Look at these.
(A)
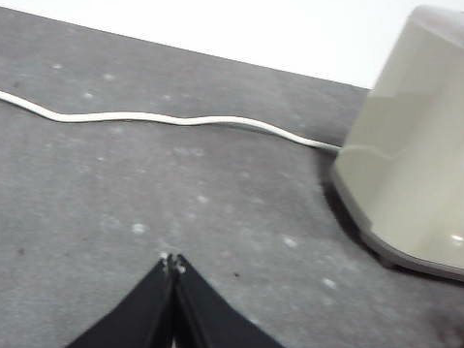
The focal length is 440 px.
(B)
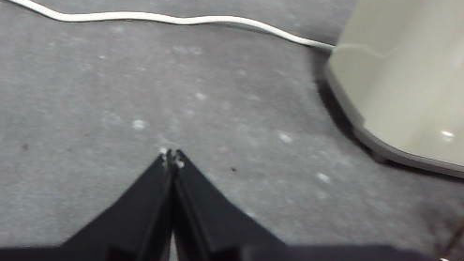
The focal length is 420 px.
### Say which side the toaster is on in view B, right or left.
right

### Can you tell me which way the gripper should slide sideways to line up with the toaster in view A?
right

